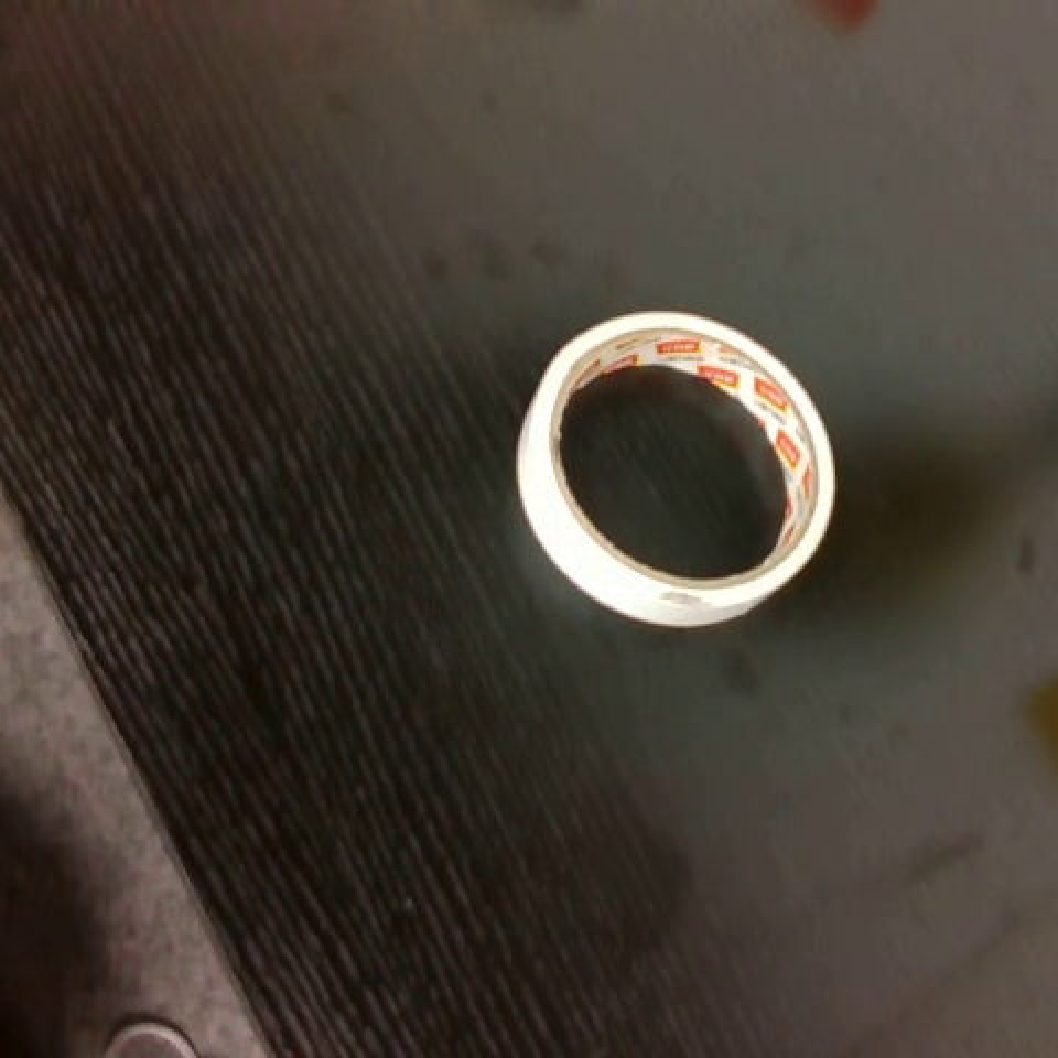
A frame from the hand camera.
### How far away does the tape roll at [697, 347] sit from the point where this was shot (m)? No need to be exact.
0.38 m

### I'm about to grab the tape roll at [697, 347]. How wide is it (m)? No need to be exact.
0.09 m

